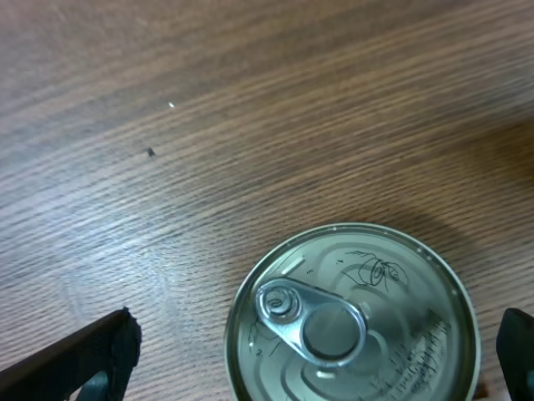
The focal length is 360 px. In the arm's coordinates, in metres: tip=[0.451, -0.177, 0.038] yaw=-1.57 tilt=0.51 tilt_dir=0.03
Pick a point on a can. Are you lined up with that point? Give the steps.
Can: pixel (354, 329)
Spot straight below the gripper: (316, 315)
Offset right in the picture ≈ 0.011 m
Offset up in the picture ≈ -0.004 m
Picture right, in the arm's axes = (cos(yaw), sin(yaw)) = (cos(-1.57), sin(-1.57)) = (0.001, -1.000)
Picture up, in the arm's axes = (-sin(yaw), cos(yaw)) = (1.000, 0.001)
Move = offset right × picture right + offset up × picture up = 0.011 × (0.001, -1.000) + (-0.004) × (1.000, 0.001) = (-0.004, -0.011) m
New position = tip + move = (0.451, -0.177) + (-0.004, -0.011) = (0.447, -0.188) m
Distance to move = √((-0.004)² + (-0.011)²) = 0.012 m
Lined up (within 0.02 m)? 0.012 < 0.02, so yes
